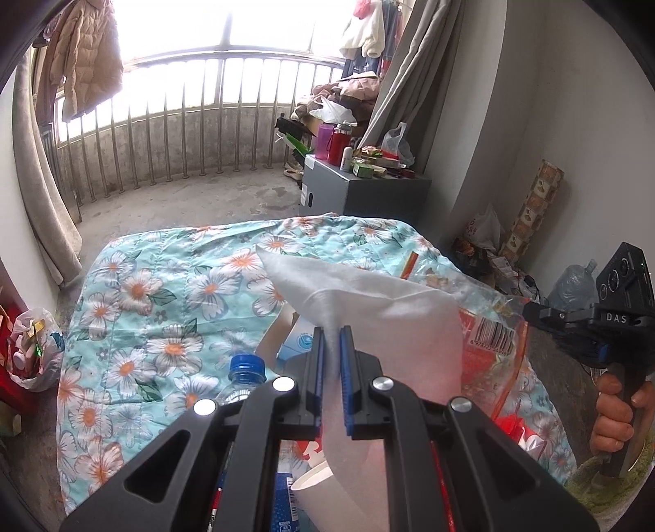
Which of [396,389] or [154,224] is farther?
[154,224]

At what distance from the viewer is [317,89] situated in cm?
129.0

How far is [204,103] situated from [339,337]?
203.2cm

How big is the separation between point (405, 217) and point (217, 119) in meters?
1.546

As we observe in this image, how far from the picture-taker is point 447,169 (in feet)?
3.727

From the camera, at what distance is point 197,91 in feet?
4.169

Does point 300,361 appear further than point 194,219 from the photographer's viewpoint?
No

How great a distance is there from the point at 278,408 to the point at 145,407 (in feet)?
0.624

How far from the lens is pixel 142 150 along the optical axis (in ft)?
4.382

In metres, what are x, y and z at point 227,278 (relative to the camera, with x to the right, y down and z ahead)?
(-0.116, 0.002, 0.274)

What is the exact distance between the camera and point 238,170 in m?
1.857

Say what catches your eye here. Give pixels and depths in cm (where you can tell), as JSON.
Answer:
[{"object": "white paper towel", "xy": [369, 303]}, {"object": "floral quilt", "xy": [164, 295], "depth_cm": 24.6}]

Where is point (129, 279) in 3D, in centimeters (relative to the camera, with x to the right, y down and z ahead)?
(-25.4, 0.4, 24.8)

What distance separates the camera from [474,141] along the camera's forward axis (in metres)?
0.937

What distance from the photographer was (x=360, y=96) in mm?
1185

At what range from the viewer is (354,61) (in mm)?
1426

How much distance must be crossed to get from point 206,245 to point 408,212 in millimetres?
1082

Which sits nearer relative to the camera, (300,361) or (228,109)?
(300,361)
